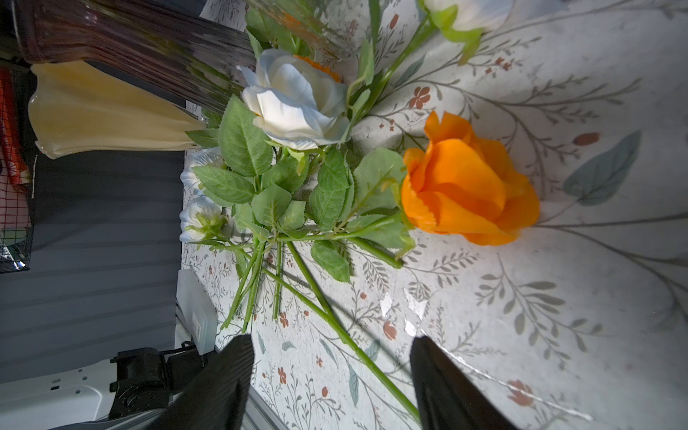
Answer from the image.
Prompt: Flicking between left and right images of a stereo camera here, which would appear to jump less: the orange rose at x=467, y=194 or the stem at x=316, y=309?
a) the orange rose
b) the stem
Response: b

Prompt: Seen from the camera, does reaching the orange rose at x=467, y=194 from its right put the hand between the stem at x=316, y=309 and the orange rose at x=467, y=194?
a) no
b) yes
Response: a

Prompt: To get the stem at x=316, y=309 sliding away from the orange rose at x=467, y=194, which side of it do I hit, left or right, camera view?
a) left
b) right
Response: b

